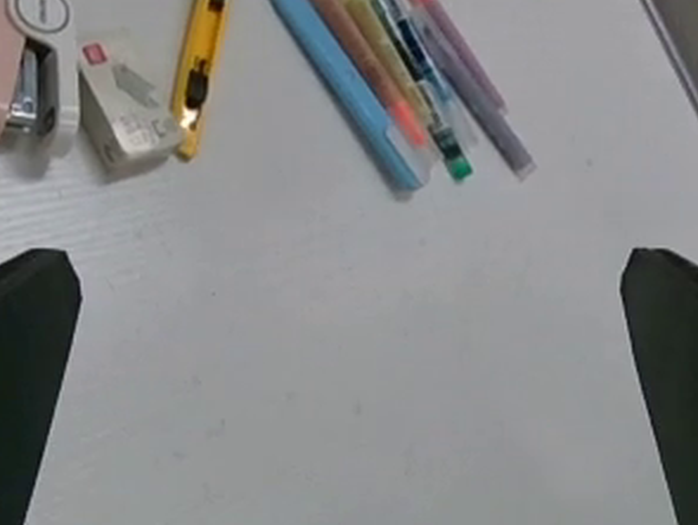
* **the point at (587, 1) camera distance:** 67.7 cm
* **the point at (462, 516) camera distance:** 43.3 cm
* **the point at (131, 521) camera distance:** 33.7 cm
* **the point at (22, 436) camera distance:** 13.3 cm
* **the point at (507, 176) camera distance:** 53.9 cm
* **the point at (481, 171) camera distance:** 52.5 cm
